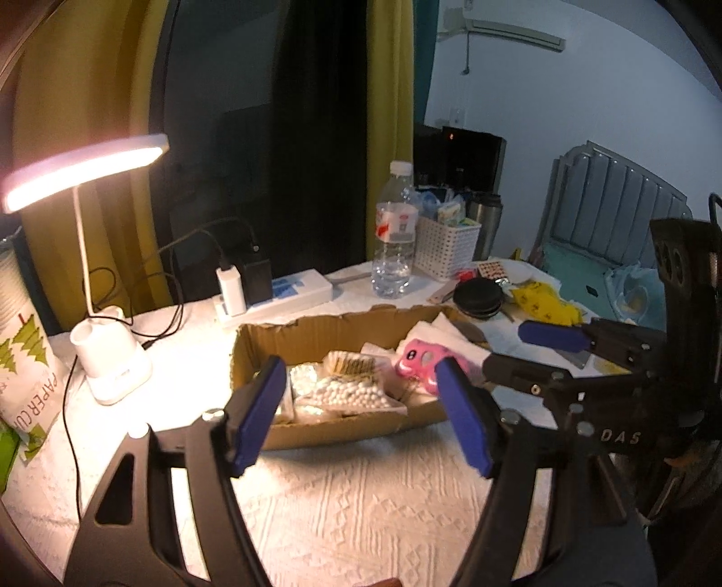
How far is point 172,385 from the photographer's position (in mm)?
268

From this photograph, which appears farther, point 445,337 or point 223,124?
point 223,124

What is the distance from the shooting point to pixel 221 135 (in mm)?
622

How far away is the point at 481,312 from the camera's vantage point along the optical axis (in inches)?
16.47

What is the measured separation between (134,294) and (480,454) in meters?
0.628

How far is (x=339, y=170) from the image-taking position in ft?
3.342

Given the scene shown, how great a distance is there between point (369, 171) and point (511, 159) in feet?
4.732

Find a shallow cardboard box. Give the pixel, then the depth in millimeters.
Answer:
[316, 332], 309 millimeters

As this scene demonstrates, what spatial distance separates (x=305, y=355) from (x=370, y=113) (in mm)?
888

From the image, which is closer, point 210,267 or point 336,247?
point 210,267

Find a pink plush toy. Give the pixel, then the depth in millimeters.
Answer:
(418, 361), 259 millimeters

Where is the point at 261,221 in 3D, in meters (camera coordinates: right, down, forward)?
(-0.329, -0.240, 0.883)

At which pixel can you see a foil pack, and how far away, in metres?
(303, 378), 0.259 metres

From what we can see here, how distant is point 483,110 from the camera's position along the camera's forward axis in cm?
160.6

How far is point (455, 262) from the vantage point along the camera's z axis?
522 millimetres

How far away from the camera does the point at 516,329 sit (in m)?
0.414

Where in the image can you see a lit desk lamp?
(86,172)

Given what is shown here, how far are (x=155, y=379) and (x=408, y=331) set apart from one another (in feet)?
1.096

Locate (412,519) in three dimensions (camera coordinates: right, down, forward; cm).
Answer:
(4.6, 19.7, 17.6)

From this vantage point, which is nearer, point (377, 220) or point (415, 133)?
point (377, 220)

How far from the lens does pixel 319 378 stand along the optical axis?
26.1 centimetres
